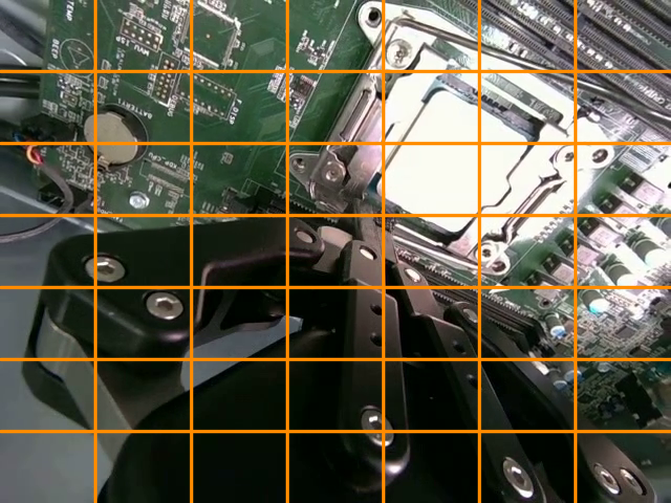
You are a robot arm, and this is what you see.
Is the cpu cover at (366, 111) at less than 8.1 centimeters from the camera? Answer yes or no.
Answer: no
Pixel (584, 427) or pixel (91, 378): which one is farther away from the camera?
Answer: pixel (584, 427)
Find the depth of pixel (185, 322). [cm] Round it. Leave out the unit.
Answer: 7
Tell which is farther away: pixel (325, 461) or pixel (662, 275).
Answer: pixel (662, 275)
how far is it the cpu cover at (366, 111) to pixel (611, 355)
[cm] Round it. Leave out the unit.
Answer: 17
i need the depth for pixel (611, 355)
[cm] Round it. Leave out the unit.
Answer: 20
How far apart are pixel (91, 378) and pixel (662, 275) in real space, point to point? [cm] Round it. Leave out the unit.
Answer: 21
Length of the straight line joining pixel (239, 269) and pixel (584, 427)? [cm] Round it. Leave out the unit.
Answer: 8
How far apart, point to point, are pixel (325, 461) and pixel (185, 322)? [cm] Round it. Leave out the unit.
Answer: 3
